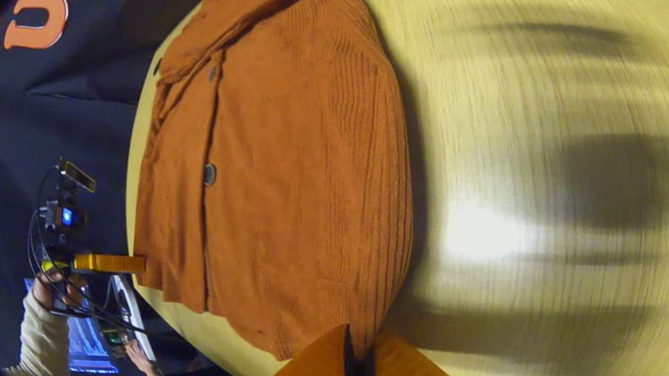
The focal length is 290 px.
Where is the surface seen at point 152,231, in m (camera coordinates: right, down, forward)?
(-0.294, 0.073, 0.390)

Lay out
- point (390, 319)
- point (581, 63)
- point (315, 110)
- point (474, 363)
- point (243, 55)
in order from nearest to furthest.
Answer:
1. point (581, 63)
2. point (474, 363)
3. point (390, 319)
4. point (315, 110)
5. point (243, 55)

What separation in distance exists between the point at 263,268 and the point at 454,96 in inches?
7.03

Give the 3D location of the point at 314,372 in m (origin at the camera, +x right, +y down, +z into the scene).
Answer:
(-0.009, 0.078, 0.087)

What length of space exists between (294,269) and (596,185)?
17.8 centimetres

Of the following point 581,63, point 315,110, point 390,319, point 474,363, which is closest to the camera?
point 581,63

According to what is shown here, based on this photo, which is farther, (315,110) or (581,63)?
(315,110)

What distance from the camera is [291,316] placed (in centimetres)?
17.1

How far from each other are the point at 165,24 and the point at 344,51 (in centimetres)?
71.7

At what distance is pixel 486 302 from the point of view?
11.3 centimetres

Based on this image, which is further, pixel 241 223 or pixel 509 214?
pixel 241 223

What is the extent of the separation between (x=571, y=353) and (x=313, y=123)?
0.213 meters

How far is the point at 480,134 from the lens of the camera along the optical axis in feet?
0.407

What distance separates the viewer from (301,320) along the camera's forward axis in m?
0.165

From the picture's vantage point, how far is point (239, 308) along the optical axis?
0.215m

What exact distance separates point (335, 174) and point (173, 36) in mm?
708

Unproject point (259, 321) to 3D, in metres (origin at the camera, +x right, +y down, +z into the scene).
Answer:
(-0.061, 0.116, 0.195)

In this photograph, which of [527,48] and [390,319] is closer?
[527,48]

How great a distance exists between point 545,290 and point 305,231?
0.140m

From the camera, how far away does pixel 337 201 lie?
6.32 inches

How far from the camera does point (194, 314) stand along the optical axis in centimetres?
30.5

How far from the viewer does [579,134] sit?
0.092 metres

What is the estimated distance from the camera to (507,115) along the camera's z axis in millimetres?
115
